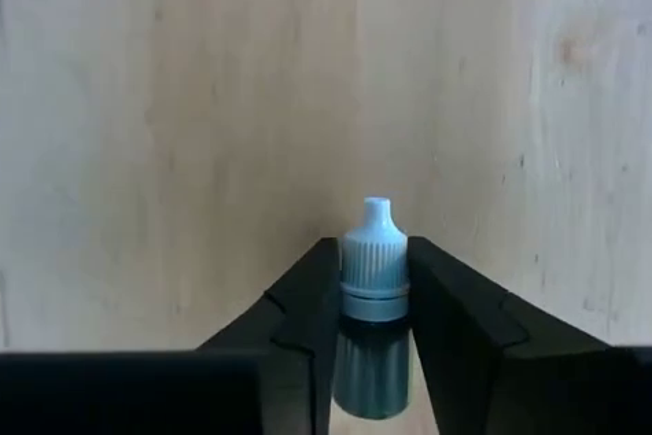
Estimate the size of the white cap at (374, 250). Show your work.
Actual size ≈ 2.6 cm
Opposite edges: (374, 198), (374, 321)
Size in the image = 321 - 198 = 123 px
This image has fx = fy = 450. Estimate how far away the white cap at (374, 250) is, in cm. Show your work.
Distance = focal length * actual size / size in the image = 450 * 2.6 / 123 = 9.5 cm
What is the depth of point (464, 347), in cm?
7.0
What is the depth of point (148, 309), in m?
0.111
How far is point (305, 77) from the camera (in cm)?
10.5
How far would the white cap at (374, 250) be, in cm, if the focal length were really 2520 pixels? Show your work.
Distance = focal length * actual size / size in the image = 2520 * 2.6 / 123 = 53.3 cm
